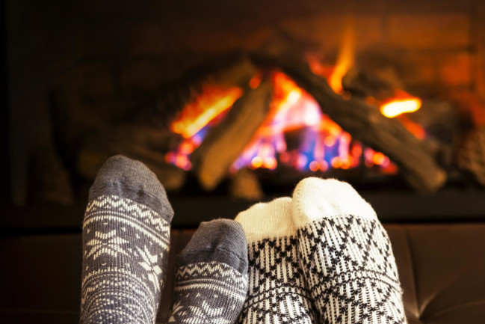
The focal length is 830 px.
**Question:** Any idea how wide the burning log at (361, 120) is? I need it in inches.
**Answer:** 2.7 in wide.

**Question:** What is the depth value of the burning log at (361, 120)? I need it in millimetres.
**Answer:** The depth is 1614 mm.

